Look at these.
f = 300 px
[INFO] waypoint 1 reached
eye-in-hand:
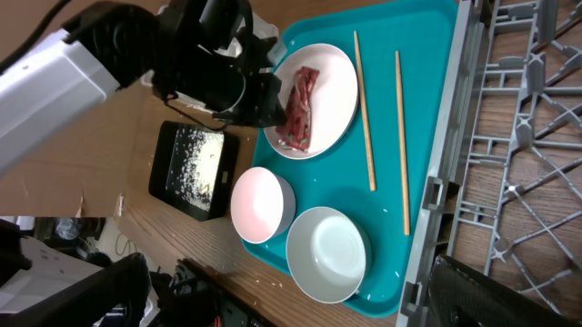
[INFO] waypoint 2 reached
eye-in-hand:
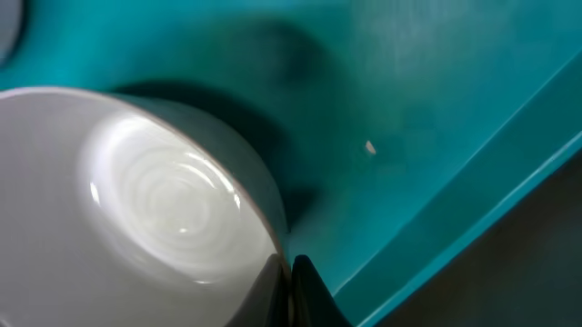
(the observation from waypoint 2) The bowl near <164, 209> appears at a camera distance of 13.1 cm.
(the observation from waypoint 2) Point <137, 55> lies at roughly 11.4 cm from the camera.
